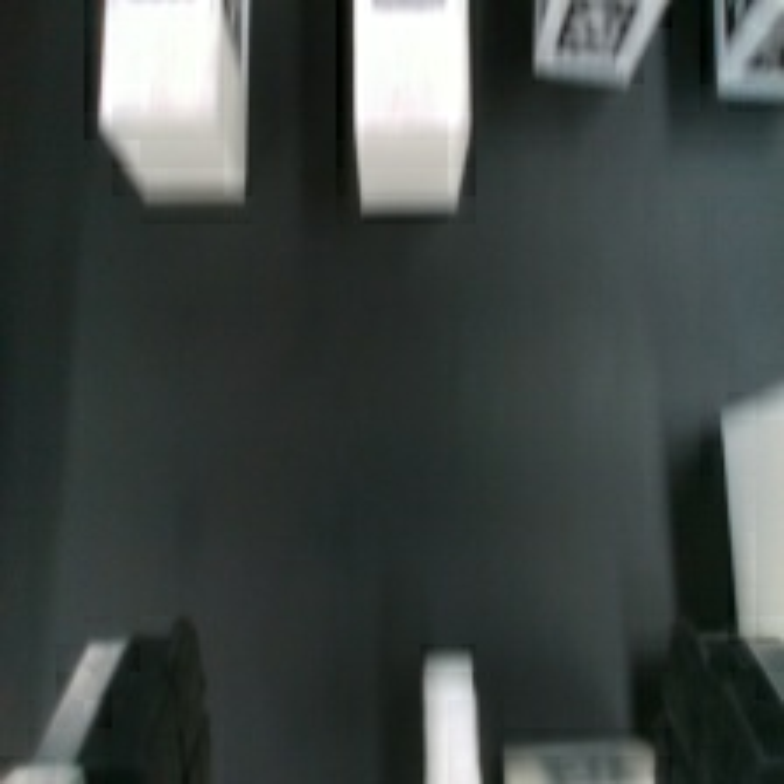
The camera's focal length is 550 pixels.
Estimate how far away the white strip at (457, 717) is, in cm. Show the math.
Actual span ≈ 1.3 cm
Endpoints: (425, 717), (477, 717)
Apparent span = 477 − 425 = 52 px
Depth = focal length × actual span ÷ apparent span = 550 × 1.3 ÷ 52 = 13.8 cm
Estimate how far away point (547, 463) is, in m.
0.165
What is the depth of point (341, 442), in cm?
16.5
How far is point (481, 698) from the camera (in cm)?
15.8
